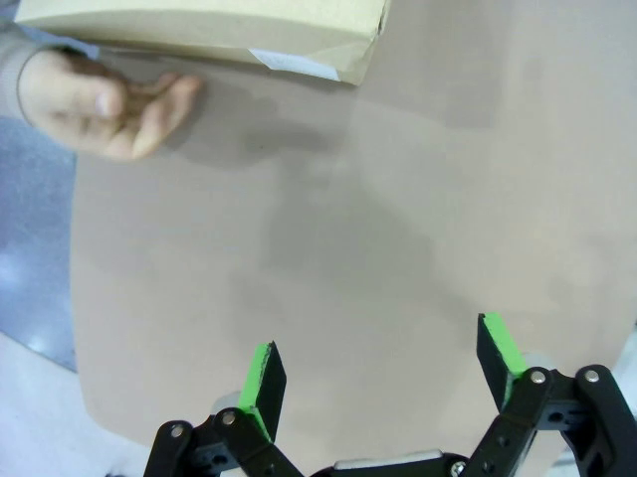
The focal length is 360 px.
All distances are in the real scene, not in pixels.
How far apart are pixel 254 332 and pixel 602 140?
364 mm

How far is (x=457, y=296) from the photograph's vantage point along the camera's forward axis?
28.9 cm

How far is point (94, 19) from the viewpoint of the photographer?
14.2 centimetres

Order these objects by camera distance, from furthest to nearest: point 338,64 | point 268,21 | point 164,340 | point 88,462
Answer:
point 88,462, point 164,340, point 338,64, point 268,21

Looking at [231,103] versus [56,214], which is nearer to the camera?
[231,103]

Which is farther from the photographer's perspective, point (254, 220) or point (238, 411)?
point (254, 220)

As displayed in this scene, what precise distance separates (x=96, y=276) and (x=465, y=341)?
1.135 ft

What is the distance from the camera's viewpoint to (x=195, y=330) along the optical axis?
0.30 meters

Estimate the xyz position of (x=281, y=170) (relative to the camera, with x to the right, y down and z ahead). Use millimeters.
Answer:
(-29, -56, 267)

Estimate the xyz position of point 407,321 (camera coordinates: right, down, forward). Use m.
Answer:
(0.074, 0.065, 0.295)

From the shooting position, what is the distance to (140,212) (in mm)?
278

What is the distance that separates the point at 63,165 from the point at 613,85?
161.9 cm

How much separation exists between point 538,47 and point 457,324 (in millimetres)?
254

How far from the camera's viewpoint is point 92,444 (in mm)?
1536

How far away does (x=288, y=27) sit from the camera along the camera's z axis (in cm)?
14.1

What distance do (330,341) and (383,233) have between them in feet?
0.34

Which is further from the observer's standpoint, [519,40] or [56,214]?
[56,214]

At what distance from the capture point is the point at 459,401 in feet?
1.04

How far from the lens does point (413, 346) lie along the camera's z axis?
30.1 cm

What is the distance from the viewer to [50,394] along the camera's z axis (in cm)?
146.3

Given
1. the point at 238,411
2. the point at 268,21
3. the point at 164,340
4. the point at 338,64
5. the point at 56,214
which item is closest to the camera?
the point at 238,411

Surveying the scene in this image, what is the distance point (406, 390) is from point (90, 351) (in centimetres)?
32.4

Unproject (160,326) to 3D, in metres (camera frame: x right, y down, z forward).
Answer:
(-0.146, 0.075, 0.303)
